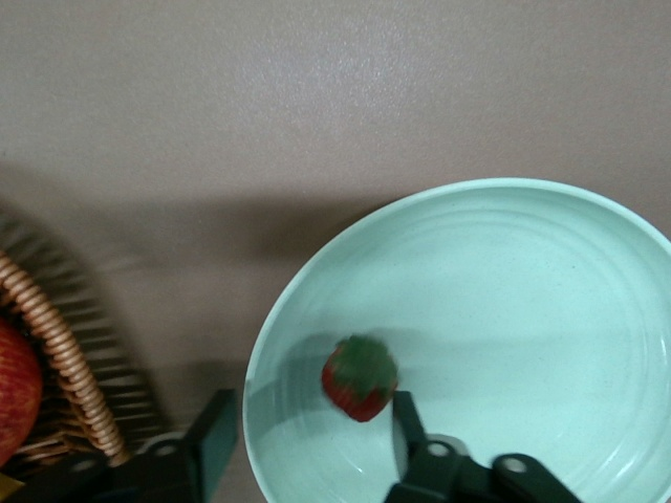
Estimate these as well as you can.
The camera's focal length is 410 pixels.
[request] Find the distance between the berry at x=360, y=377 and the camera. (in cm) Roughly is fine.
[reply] 16 cm.
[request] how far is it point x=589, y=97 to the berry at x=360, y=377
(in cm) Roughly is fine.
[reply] 15 cm.
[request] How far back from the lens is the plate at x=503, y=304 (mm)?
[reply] 179 mm.
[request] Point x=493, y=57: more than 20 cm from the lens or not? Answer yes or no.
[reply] No.
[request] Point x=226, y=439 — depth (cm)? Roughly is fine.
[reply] 14 cm.
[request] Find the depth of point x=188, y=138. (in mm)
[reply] 161 mm.
